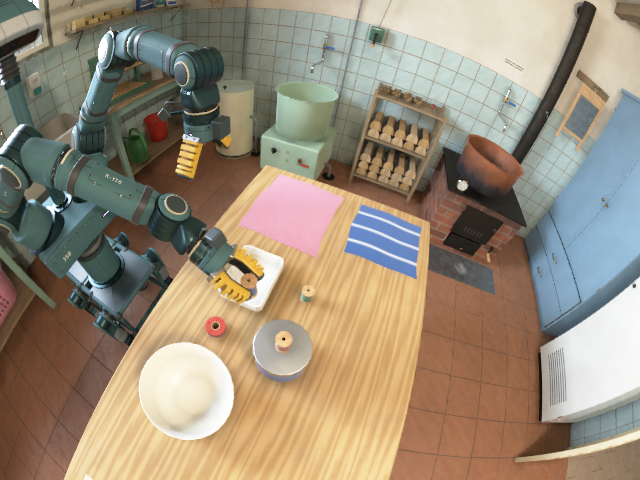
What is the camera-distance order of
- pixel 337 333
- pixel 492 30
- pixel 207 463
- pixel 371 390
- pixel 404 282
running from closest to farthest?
1. pixel 207 463
2. pixel 371 390
3. pixel 337 333
4. pixel 404 282
5. pixel 492 30

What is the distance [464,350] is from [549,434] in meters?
1.083

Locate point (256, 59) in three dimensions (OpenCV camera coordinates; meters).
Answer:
(-0.577, -1.639, 2.004)

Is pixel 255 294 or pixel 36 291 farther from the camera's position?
pixel 36 291

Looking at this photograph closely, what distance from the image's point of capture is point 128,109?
141.9 centimetres

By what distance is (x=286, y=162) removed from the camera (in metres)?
2.080

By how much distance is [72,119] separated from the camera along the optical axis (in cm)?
112.6

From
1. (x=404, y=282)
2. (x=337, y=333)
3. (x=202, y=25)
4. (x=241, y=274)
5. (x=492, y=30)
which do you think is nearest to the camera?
(x=337, y=333)

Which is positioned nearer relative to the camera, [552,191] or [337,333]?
[337,333]

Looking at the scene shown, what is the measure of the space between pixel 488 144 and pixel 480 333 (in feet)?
4.771

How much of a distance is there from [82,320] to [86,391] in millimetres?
453

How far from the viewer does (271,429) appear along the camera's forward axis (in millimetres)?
461

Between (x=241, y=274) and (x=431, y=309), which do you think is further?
(x=431, y=309)

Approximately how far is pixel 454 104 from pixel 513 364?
204.0 cm

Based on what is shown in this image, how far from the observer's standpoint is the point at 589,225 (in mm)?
1344

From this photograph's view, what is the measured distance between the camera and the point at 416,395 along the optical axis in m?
1.260

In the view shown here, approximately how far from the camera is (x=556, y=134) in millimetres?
1477

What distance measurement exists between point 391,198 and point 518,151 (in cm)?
122.9

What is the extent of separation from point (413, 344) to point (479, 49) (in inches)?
81.83

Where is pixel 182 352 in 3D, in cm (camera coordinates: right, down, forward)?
(-29.4, 24.1, 48.6)

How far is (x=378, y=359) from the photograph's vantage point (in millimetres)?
602

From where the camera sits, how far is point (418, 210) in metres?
2.284

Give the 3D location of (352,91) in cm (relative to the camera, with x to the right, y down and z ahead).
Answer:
(27.4, -125.1, 201.0)
